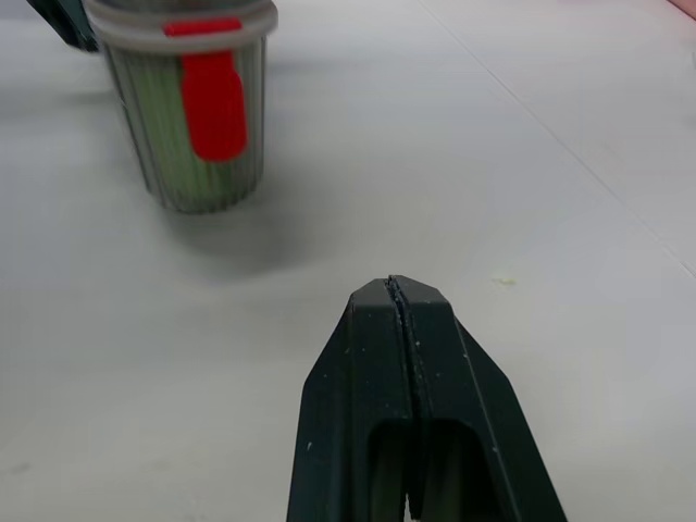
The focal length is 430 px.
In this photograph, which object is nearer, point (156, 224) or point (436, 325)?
point (436, 325)

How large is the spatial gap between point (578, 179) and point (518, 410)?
229 millimetres

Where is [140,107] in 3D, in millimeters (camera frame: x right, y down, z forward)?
(-79, -58, 159)

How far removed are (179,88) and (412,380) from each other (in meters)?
0.138

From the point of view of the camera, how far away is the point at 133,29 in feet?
0.443

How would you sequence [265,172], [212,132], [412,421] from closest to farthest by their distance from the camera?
[412,421]
[212,132]
[265,172]

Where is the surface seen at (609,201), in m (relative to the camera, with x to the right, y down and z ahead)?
(0.147, -0.034, 0.239)

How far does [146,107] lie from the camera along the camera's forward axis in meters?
0.158

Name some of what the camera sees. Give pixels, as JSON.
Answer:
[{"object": "red clasp", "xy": [214, 100]}]

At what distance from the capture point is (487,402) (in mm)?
61

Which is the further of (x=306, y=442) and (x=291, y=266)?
(x=291, y=266)

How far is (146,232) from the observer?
0.617 ft

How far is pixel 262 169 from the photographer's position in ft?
0.712

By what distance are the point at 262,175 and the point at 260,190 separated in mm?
11

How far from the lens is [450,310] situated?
0.242 ft

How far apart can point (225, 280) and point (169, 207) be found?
0.054 m

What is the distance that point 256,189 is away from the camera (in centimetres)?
21.3

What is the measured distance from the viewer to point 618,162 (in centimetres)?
26.6
